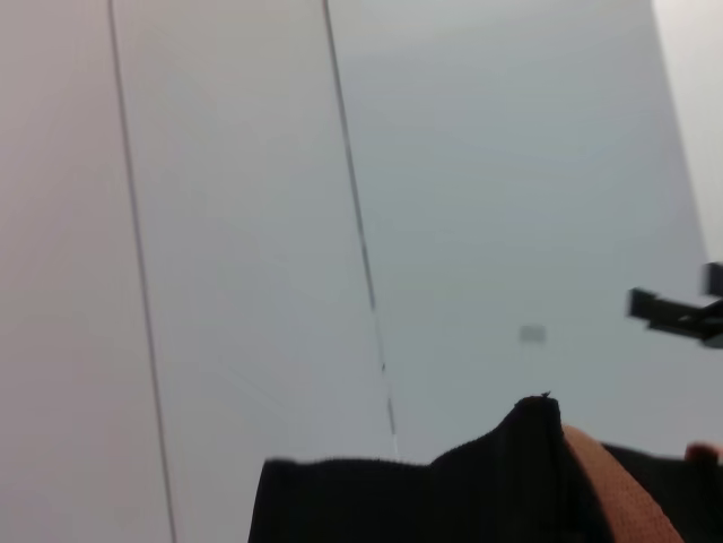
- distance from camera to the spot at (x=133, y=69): 71.0 centimeters
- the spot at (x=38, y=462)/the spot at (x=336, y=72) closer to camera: the spot at (x=38, y=462)
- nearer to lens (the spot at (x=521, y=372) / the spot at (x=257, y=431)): the spot at (x=257, y=431)
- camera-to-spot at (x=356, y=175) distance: 102.2 centimeters
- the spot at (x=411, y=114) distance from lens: 98.4 centimeters
